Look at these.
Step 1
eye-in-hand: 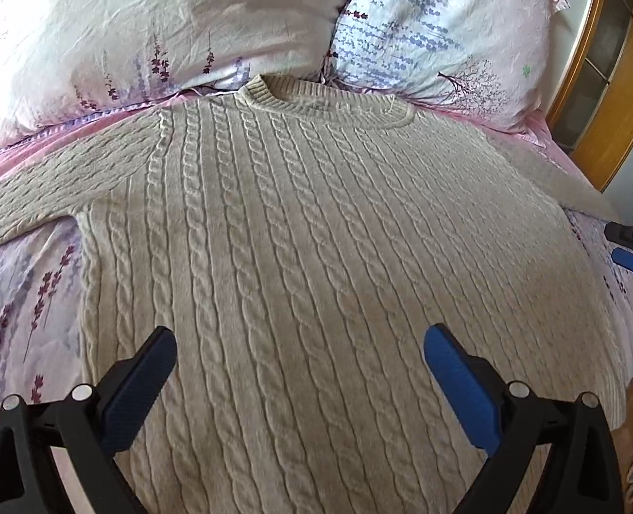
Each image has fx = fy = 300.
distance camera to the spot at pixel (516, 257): 232 millimetres
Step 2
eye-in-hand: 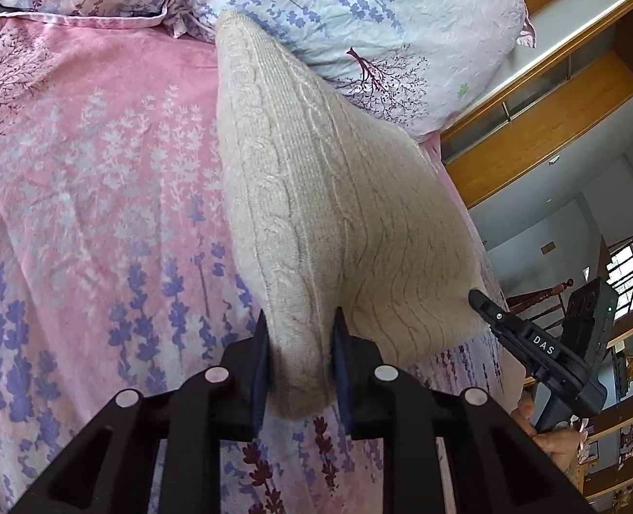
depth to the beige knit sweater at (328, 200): 115 millimetres
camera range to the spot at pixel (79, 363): 70 millimetres
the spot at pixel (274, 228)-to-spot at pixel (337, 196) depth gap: 22 millimetres
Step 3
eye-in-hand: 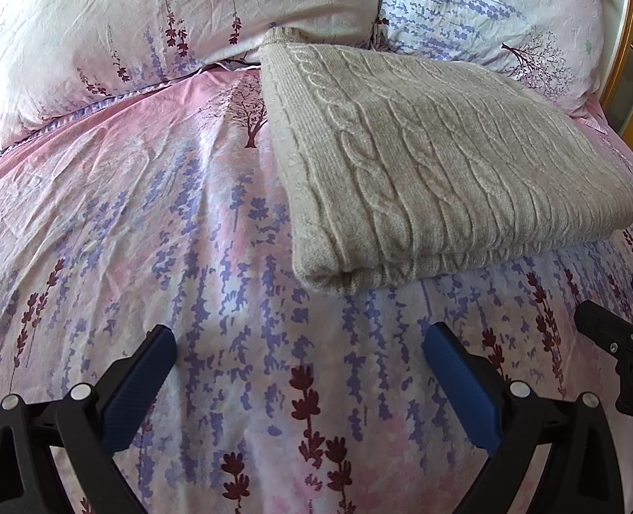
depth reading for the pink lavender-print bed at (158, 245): 138 millimetres
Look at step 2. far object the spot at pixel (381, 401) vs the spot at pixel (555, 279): the spot at pixel (555, 279)
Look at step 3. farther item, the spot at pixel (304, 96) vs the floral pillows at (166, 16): the floral pillows at (166, 16)
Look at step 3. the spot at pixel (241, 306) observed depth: 117 millimetres
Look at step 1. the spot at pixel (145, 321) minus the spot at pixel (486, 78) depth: -195 millimetres
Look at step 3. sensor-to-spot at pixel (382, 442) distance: 89 millimetres
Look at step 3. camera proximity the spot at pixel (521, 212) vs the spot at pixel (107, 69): the spot at pixel (521, 212)
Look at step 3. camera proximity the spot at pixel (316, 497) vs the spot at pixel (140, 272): the spot at pixel (316, 497)
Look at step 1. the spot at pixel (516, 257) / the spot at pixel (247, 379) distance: 245 millimetres
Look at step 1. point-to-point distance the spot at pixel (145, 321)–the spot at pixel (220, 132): 200 millimetres
